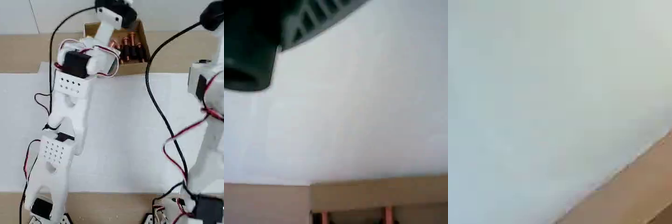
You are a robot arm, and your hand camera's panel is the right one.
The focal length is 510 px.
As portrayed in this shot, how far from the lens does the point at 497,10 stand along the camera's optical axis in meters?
0.275

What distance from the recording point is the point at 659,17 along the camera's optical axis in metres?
0.254

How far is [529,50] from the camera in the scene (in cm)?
26.9

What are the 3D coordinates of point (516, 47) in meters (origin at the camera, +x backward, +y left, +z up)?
(-0.271, 0.023, 0.034)

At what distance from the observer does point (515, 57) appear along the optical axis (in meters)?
0.270

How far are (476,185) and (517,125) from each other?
36 millimetres

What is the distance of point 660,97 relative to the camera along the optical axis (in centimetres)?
25.3

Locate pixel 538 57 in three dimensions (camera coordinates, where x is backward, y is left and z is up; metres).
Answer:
(-0.268, 0.011, 0.028)

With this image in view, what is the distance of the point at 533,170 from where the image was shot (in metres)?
0.263

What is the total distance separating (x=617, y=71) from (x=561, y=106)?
34 mm

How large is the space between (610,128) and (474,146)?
70 millimetres

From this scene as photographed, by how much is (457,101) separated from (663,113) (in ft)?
0.350

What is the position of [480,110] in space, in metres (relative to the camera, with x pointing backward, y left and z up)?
(-0.272, 0.040, 0.001)

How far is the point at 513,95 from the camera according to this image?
0.882ft

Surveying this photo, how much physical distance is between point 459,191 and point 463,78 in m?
0.057

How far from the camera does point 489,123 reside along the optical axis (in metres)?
0.270

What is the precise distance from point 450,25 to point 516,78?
4.6cm

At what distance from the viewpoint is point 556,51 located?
0.873 feet
